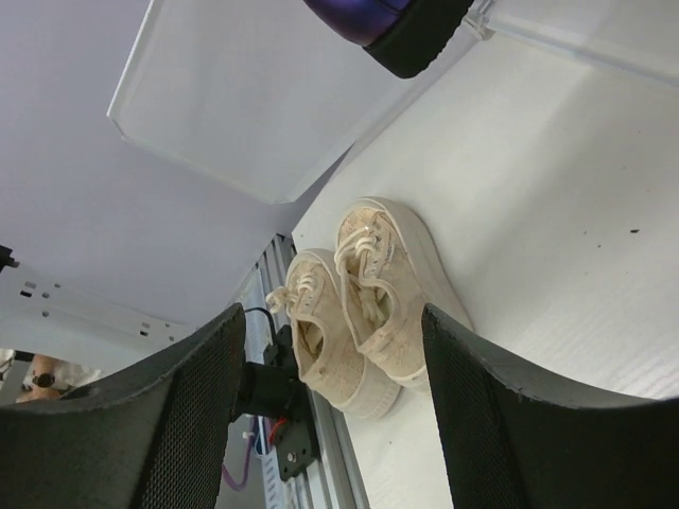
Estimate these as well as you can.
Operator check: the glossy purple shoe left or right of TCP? right
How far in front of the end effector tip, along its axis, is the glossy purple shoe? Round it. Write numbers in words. seven inches
